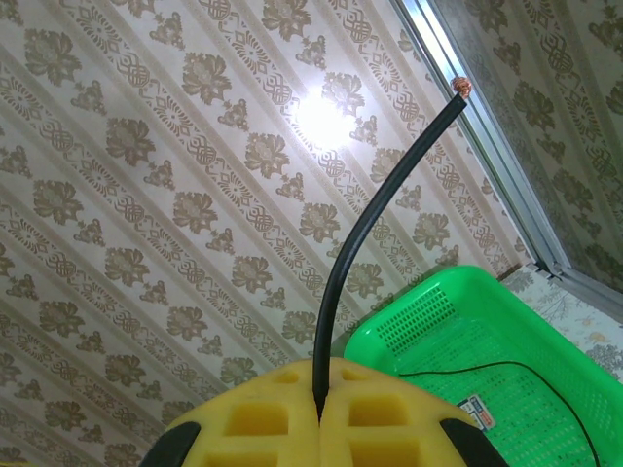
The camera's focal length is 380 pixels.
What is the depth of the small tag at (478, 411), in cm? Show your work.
True size ≈ 4.9 cm
Endpoints: (465, 399), (493, 426)
Size in the image = √((493 − 465)² + (426 − 399)²) = 39 px
Distance = focal length × true size ÷ size in the image = 380 × 4.9 ÷ 39 = 47.7 cm
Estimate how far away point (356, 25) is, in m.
0.527
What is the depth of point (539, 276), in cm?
63.1
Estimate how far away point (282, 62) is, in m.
0.530
